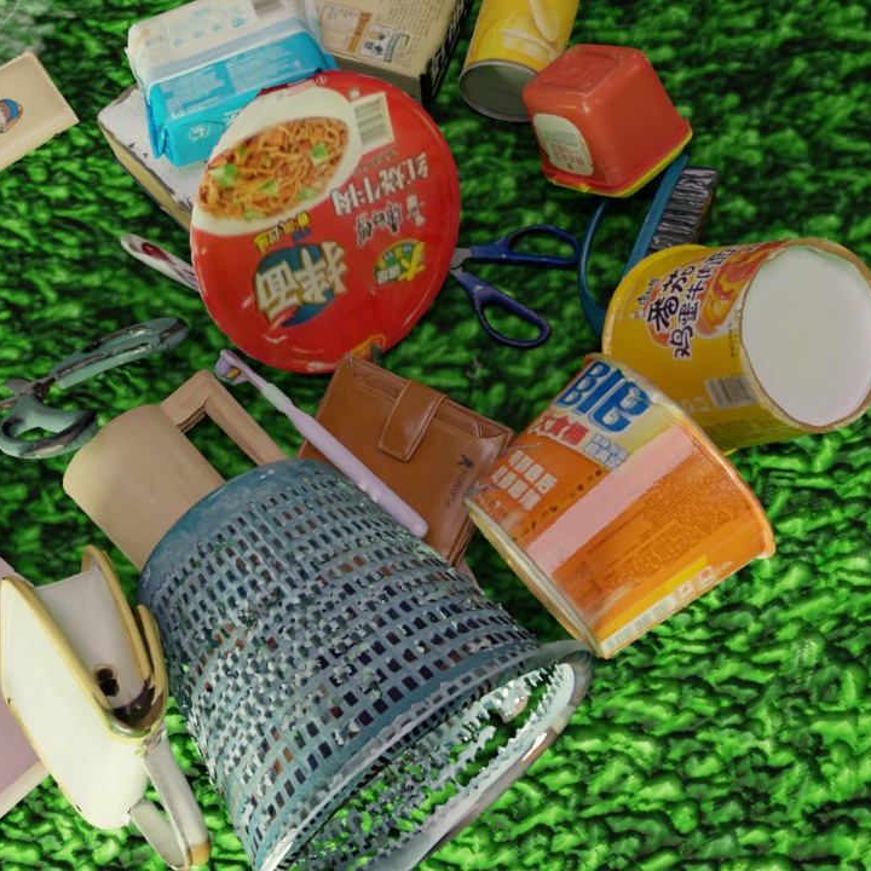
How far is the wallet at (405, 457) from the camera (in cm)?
71.4
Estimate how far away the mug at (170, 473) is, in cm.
72.4
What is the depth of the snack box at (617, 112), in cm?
73.5
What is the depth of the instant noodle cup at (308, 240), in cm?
72.8
